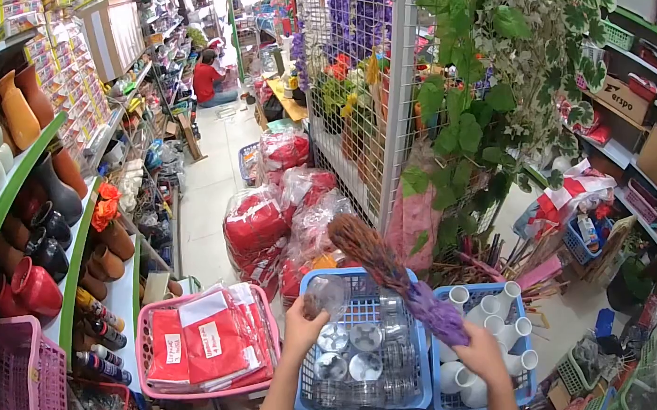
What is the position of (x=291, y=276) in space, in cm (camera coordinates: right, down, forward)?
(-17.6, 34.2, 132.9)

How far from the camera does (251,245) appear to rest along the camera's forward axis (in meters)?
1.515

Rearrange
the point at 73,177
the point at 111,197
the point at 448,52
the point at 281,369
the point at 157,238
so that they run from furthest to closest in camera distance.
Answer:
the point at 157,238, the point at 111,197, the point at 73,177, the point at 448,52, the point at 281,369

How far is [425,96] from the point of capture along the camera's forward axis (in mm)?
598

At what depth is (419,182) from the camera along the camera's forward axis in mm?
745

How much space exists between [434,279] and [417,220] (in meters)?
0.378

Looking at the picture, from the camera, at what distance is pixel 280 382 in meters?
0.410

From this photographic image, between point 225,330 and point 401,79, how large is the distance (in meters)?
0.793

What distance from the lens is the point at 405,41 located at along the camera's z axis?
0.552m

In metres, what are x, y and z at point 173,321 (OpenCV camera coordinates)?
(-0.480, 0.373, 0.750)

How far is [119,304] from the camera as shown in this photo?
982 mm

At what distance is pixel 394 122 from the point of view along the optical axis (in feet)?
2.272

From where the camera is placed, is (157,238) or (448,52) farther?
(157,238)

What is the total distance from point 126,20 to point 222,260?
217.3 cm

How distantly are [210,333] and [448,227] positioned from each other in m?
0.800

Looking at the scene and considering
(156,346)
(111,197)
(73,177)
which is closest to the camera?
(156,346)

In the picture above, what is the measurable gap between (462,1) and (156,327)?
1.193 m

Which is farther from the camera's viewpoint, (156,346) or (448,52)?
(156,346)

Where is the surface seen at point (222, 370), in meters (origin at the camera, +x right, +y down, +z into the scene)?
(-0.271, 0.433, 0.616)

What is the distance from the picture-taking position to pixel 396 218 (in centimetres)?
90.4

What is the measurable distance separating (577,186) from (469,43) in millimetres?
1554

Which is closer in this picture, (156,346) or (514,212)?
(156,346)

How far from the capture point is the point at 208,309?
0.737 metres
